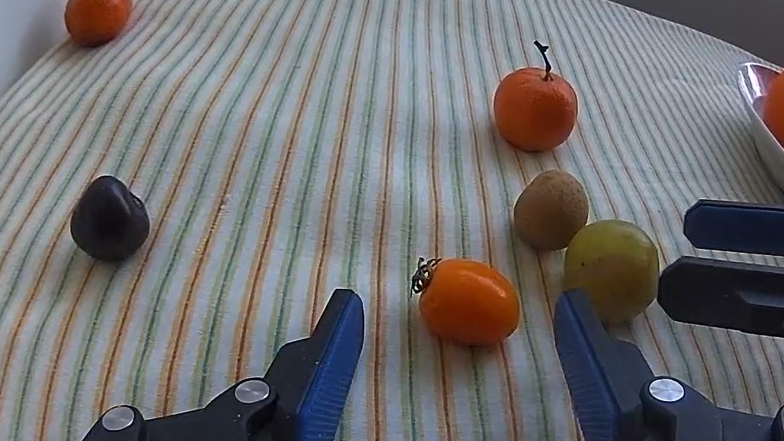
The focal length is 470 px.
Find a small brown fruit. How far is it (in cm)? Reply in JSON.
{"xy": [552, 210], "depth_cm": 15.4}
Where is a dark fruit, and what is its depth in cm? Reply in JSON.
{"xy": [107, 217], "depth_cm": 10.4}
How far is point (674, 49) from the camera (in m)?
0.343
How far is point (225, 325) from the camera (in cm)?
11.3
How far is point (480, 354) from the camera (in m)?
0.129
